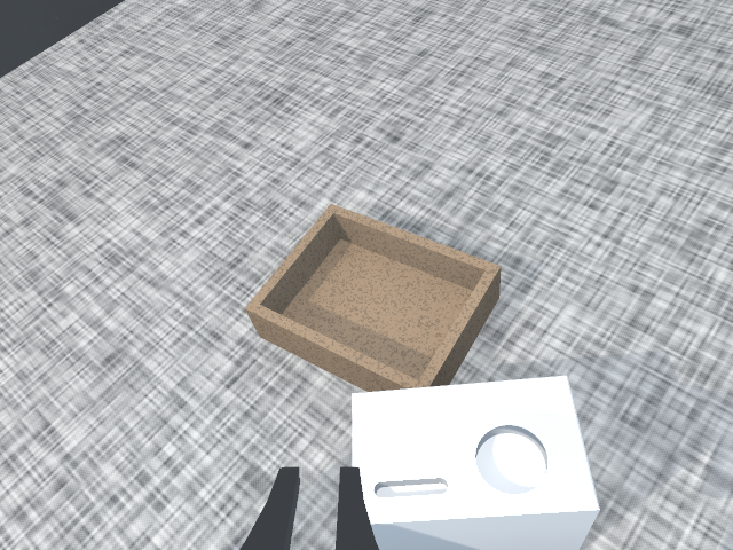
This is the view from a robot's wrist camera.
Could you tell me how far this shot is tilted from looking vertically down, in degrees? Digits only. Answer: 38
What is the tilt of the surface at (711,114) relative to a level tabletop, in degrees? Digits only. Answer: 0
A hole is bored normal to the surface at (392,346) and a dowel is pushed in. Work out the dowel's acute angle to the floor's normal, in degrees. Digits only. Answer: 0
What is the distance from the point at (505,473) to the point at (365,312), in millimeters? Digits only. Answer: 103
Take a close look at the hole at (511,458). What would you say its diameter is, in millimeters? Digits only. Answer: 19
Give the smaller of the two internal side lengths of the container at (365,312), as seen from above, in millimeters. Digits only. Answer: 54
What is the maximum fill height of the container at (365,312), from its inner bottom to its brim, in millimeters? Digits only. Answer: 18
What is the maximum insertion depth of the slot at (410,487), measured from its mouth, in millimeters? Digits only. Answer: 4
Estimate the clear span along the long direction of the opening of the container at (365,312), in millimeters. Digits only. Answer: 72
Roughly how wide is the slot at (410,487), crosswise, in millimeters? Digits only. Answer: 4
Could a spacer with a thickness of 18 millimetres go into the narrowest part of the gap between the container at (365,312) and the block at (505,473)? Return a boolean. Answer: False
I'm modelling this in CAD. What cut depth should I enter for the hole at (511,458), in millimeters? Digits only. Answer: 6
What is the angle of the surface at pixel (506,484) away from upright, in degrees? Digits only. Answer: 90
